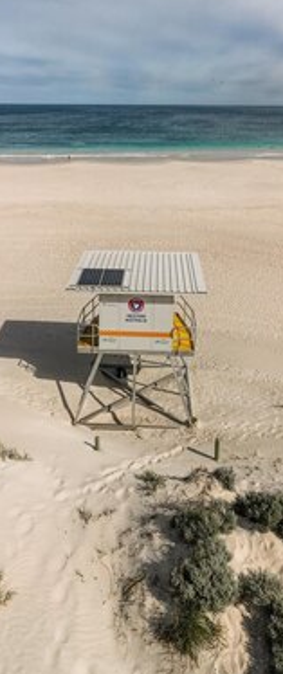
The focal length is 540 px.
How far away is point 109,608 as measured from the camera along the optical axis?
9492 millimetres

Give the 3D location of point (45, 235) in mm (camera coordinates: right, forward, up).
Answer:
(-6293, 35523, 6743)

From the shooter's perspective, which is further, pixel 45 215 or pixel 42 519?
pixel 45 215

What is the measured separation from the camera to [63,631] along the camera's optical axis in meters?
9.10

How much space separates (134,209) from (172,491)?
3276cm

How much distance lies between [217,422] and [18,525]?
7.82 m

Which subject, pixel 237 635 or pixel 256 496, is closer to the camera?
pixel 237 635

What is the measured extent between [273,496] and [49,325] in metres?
14.9

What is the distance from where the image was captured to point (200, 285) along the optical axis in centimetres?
1527

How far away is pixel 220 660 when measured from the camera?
8442 millimetres

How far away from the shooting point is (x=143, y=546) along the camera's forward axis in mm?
10205

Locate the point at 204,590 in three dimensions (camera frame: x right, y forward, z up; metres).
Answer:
(1.01, 8.79, -4.05)

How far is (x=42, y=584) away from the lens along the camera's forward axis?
9894mm

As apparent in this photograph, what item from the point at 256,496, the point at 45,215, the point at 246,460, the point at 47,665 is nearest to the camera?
the point at 47,665

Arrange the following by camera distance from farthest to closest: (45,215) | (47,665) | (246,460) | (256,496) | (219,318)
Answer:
(45,215) > (219,318) > (246,460) > (256,496) > (47,665)

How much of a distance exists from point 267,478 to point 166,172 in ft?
171

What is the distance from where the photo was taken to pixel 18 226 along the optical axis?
123 feet

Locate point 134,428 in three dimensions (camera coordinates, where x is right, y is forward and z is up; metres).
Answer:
(-0.22, 16.66, -2.77)

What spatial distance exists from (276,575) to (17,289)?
68.3ft

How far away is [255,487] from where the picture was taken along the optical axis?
12.1 meters

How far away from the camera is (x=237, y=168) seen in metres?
63.9

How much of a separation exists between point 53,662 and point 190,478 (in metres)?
4.96
